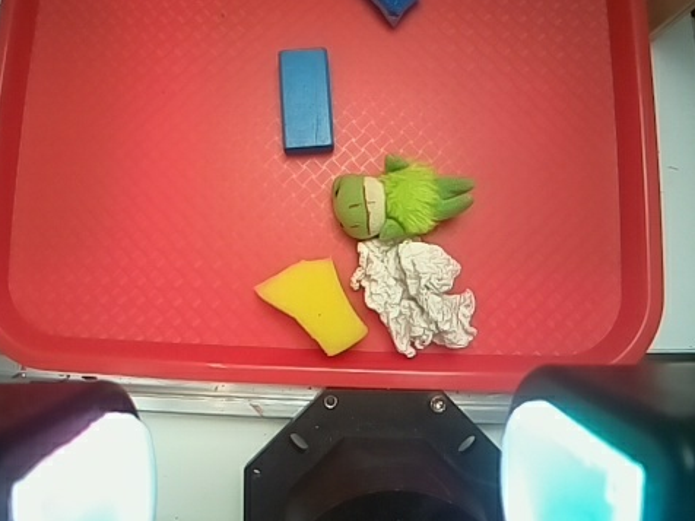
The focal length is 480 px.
how far away is point (485, 307) from the camera in this shot
Use a full sentence.

Measured from the camera, point (485, 307) is 29.2 cm away.

Let me know the depth of point (295, 152). Use a full sentence.

Seen from the camera, point (295, 152) lies at a depth of 28.6 cm.

What is the distance between point (485, 307) and point (333, 69), measured point to point? Use a full sentence.

distance from point (485, 307) to point (333, 69) is roughly 17.1 cm

